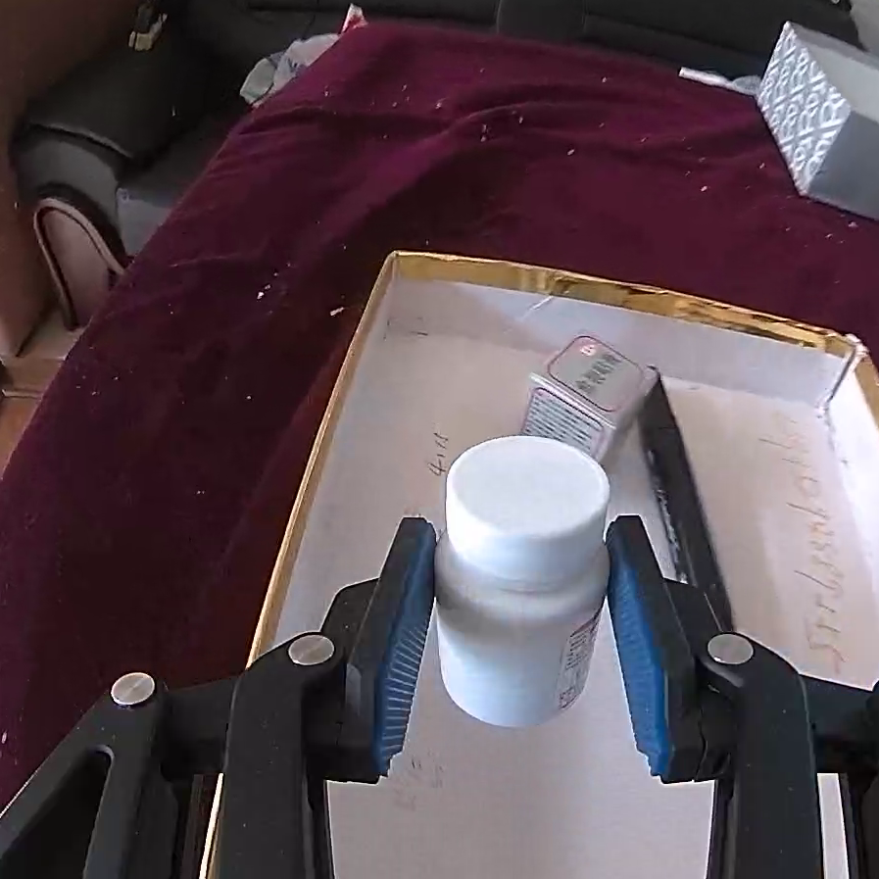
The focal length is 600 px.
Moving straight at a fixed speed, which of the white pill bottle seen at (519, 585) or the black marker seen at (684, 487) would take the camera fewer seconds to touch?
The white pill bottle
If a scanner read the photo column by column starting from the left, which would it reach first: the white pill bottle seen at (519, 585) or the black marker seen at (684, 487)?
The white pill bottle
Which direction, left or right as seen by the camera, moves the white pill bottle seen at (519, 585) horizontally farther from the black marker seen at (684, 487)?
Left
